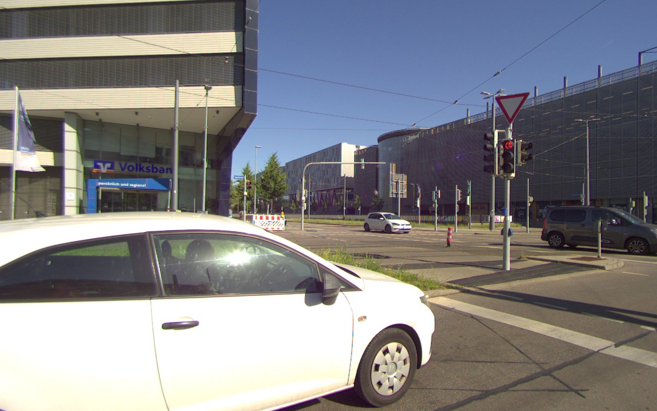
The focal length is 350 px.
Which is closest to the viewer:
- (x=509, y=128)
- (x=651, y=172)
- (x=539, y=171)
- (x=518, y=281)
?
(x=518, y=281)

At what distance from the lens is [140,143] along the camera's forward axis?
103 ft

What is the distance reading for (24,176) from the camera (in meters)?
29.7

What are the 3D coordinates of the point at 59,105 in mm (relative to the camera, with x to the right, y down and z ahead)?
(-19604, -6957, 26333)

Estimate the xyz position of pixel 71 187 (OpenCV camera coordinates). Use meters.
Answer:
(-19.61, -1.32, 27.45)

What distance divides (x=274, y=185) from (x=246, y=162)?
1112 cm

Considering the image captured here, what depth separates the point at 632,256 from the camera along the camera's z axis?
11.5m

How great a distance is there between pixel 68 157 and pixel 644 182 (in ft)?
229

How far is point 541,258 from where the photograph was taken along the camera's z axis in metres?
10.5

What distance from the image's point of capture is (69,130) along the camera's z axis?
27220 millimetres

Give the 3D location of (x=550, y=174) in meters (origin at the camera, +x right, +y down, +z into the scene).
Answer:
(40.01, -5.39, 63.09)

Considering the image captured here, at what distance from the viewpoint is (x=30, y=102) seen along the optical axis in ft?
87.1

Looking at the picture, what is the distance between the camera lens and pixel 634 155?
170 ft

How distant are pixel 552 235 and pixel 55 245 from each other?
17.5 m

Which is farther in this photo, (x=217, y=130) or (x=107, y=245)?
(x=217, y=130)

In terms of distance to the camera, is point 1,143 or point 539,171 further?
point 539,171

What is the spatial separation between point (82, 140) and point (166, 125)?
640 centimetres

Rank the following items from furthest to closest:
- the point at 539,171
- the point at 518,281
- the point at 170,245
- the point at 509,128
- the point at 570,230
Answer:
the point at 539,171, the point at 570,230, the point at 509,128, the point at 518,281, the point at 170,245

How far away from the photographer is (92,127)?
29.9 m

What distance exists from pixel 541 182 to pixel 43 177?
235ft

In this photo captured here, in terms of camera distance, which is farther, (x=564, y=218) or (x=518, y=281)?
(x=564, y=218)

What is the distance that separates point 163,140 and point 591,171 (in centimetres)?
6299

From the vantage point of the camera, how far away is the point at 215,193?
33847 millimetres
